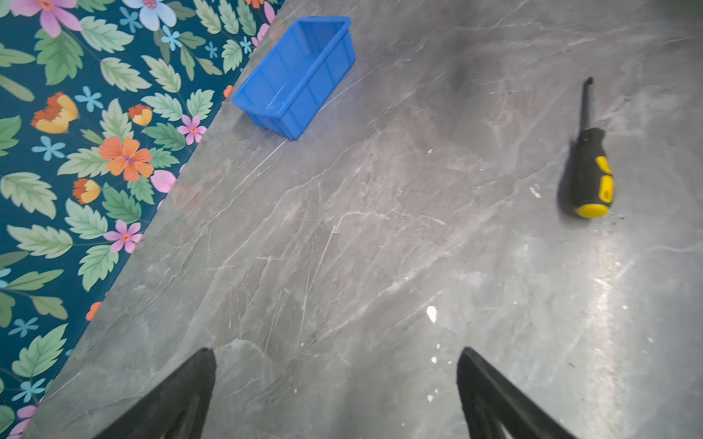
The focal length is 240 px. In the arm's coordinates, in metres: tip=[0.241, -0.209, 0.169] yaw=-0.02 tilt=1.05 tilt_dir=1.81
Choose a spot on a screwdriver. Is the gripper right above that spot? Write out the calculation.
Screwdriver: at (591, 177)
Spot straight below the gripper: (409, 368)
Offset right in the picture: about 0.178 m
Offset up in the picture: about 0.130 m
Picture right, in the arm's axes = (cos(yaw), sin(yaw)) = (cos(-0.02), sin(-0.02)) = (1.000, -0.020)
Picture up, in the arm's axes = (-sin(yaw), cos(yaw)) = (0.020, 1.000)
Move = offset right * picture right + offset up * picture up = 0.178 * (1.000, -0.020) + 0.130 * (0.020, 1.000) = (0.181, 0.126) m
New position = tip + move = (0.241, -0.209) + (0.181, 0.126) = (0.422, -0.083) m
Distance to move = sqrt(0.181^2 + 0.126^2) = 0.221 m
Lined up (within 0.02 m)? 0.221 >= 0.02, so no
